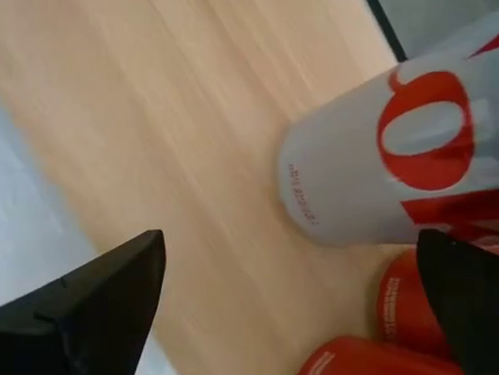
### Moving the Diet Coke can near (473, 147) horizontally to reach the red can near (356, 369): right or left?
left

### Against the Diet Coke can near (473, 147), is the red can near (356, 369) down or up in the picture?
down

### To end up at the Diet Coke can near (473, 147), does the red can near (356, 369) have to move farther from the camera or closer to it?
closer

